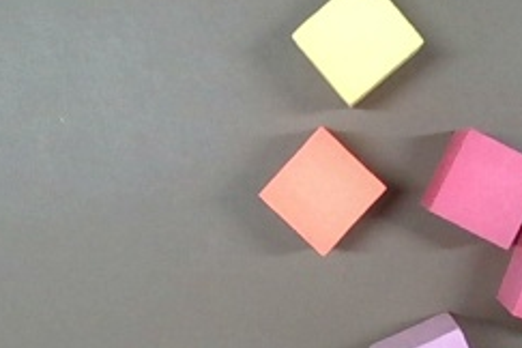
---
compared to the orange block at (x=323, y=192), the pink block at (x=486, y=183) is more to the right in this shot.
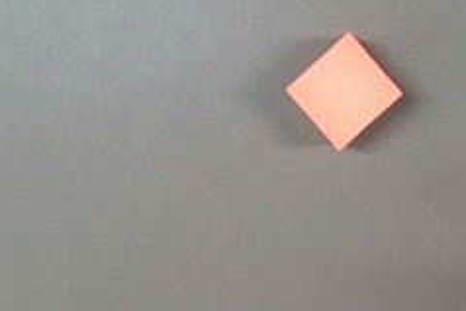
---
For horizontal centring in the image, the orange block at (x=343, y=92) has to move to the left.
